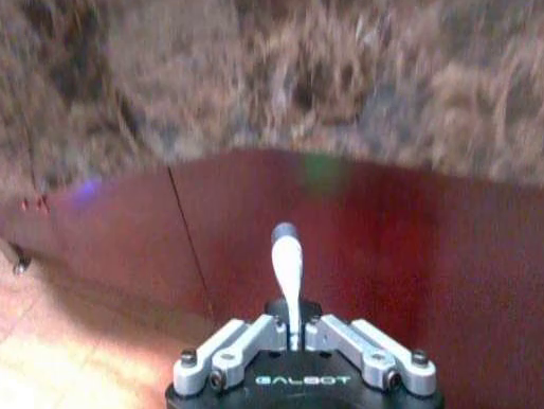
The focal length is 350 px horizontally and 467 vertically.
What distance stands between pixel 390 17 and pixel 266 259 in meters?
0.36

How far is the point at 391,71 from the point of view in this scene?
0.935 feet

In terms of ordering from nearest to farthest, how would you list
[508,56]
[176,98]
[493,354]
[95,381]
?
[508,56] < [176,98] < [493,354] < [95,381]

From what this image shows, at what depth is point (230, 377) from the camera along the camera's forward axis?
0.12 metres

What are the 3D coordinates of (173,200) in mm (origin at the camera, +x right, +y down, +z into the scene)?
(-167, -5, 583)

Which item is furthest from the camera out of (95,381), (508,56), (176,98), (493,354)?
(95,381)

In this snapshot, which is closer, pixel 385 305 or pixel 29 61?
pixel 29 61

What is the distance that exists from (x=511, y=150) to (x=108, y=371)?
101.0 centimetres

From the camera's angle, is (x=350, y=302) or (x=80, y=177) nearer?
(x=80, y=177)

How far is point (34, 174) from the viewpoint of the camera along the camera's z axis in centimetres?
37.2

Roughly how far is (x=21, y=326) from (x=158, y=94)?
109.5 cm

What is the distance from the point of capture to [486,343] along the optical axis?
1.523 ft

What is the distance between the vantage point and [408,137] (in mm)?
306

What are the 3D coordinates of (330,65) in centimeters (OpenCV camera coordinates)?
(5.2, -9.2, 30.2)

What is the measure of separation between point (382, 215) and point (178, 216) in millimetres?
344

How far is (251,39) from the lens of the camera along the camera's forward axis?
0.31 m

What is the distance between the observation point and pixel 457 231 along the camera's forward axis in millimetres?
397

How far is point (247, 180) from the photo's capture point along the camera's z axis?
19.21 inches

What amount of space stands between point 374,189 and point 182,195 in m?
0.31

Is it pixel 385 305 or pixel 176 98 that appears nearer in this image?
pixel 176 98

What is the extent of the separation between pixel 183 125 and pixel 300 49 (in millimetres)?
134

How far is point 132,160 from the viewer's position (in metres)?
0.38

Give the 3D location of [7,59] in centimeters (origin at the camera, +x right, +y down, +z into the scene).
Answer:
(-23.7, -9.7, 30.7)
